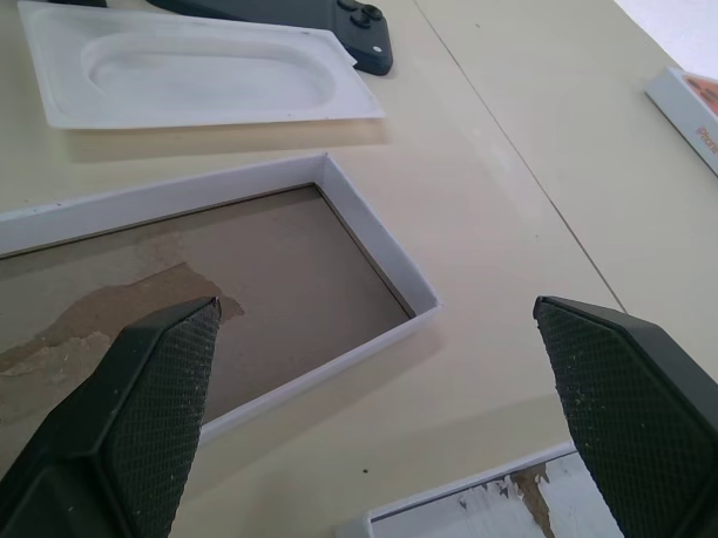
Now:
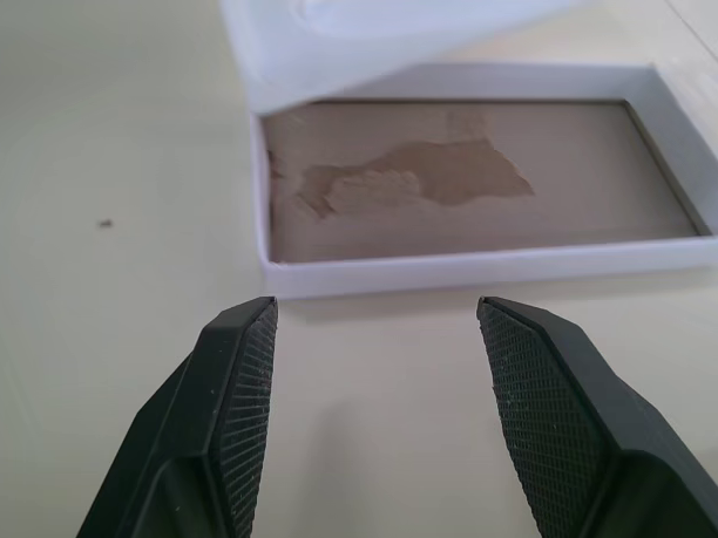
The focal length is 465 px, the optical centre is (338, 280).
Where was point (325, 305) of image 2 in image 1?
hidden
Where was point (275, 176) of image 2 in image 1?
hidden
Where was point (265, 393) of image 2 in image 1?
on the gripper
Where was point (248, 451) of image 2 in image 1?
on the gripper
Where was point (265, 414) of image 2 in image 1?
on the gripper
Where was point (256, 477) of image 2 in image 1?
on the gripper
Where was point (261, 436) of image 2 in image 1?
on the gripper
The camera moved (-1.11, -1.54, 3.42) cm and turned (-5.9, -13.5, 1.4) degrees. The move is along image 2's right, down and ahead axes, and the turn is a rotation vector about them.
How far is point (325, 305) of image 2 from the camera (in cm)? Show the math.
In image 1: hidden, so can't triangulate
Depth ≈ 16.5 cm
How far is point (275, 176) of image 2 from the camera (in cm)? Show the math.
In image 1: hidden, so can't triangulate
Depth ≈ 19.3 cm
